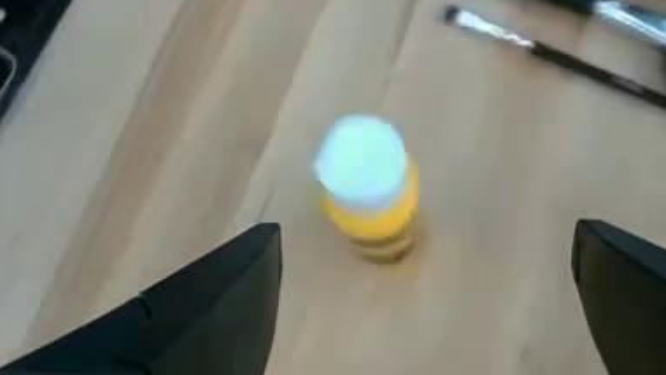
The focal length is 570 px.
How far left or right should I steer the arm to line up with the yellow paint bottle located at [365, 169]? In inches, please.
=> 0.6 inches left.
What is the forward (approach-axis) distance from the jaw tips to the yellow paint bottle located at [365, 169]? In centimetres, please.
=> Approx. 5.8 centimetres.
